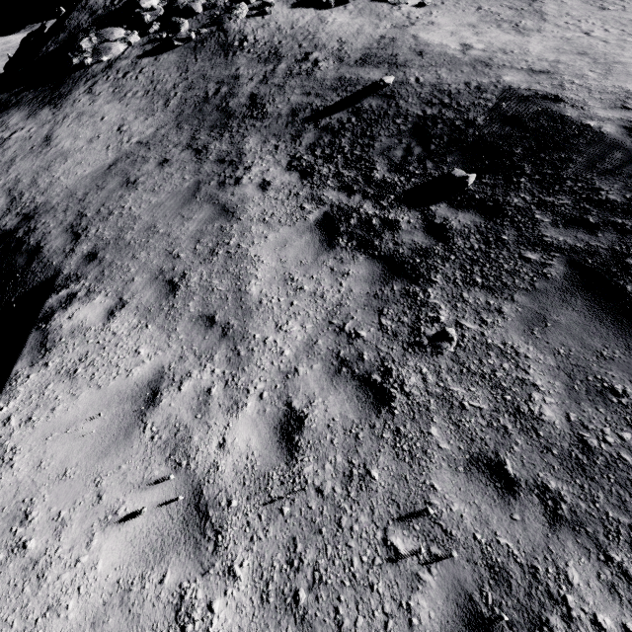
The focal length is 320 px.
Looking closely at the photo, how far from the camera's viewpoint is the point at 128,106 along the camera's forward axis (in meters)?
12.3

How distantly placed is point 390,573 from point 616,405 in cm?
257

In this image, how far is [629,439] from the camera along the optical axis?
108 inches

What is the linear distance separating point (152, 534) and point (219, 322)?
2.74 m

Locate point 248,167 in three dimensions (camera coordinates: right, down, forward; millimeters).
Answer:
(-1729, -3799, 8078)

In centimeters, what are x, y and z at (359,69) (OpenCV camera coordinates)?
(149, -838, 1075)

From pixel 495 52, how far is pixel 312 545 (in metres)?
13.9

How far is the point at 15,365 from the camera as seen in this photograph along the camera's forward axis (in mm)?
4773

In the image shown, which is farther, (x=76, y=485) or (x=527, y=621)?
(x=76, y=485)

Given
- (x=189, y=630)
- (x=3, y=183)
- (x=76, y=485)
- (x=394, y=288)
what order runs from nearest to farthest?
(x=189, y=630)
(x=76, y=485)
(x=394, y=288)
(x=3, y=183)

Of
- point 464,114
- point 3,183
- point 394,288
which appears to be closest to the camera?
point 394,288

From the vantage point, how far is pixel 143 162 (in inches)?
378

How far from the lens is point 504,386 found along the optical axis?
10.9 feet

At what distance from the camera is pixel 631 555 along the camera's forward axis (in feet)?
7.48

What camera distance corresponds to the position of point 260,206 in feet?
22.2

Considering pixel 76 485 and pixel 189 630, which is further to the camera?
pixel 76 485

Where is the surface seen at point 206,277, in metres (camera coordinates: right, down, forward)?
(-1.94, -0.68, 5.62)

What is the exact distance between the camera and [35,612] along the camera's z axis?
2.52 m

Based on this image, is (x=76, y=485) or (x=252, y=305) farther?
(x=252, y=305)

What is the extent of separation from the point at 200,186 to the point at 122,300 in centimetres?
382

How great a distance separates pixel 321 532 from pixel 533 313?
11.3ft

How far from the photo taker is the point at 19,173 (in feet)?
34.0

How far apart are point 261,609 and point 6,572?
2.28 metres
